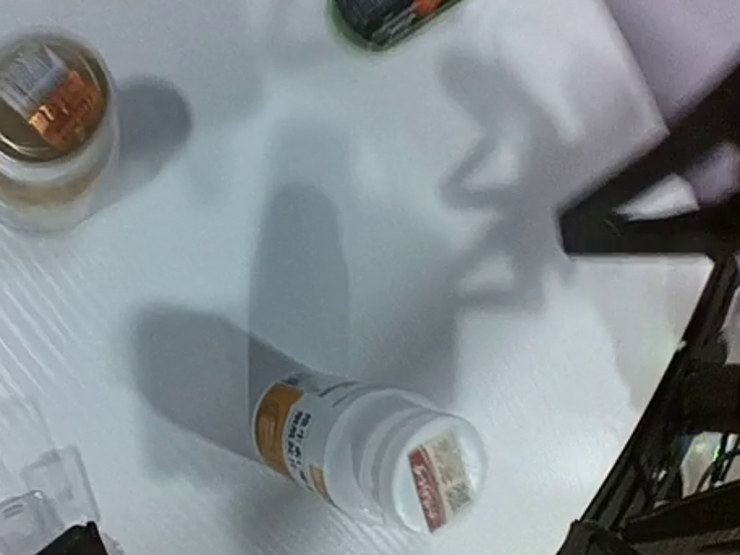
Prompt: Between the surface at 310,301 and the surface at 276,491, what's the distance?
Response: 93 mm

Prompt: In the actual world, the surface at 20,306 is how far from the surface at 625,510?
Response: 448 mm

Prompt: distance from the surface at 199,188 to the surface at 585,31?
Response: 371 mm

